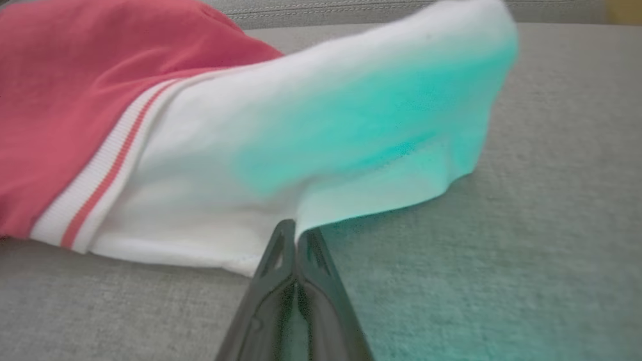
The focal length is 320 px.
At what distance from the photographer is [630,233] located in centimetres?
10.2

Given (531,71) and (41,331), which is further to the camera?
(531,71)

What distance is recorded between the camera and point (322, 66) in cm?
8.8

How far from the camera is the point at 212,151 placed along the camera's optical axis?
9.3 cm

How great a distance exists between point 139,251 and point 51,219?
0.031 m

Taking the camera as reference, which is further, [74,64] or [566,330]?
[74,64]

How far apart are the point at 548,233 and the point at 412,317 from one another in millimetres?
53

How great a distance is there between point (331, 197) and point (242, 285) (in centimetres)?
3.9

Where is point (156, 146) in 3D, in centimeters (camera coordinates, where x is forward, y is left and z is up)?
(9.3, 5.0, 1.0)

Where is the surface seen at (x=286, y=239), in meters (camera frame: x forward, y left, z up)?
(0.088, 0.010, -0.017)

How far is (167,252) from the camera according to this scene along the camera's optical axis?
0.095m

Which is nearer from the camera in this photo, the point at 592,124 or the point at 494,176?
the point at 494,176

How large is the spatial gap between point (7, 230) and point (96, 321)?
0.161 ft

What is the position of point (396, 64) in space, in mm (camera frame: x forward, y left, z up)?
(85, -19, 30)

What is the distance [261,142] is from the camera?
92mm

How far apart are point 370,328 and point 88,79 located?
0.138 meters

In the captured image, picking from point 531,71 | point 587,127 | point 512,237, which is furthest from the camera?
point 531,71

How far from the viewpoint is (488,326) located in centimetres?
8.3

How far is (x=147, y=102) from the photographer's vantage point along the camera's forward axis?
0.099m

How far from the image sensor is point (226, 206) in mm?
100

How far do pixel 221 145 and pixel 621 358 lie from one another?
0.389ft

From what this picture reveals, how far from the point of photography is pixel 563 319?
0.085 metres

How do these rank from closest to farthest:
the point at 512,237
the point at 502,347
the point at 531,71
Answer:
the point at 502,347 < the point at 512,237 < the point at 531,71
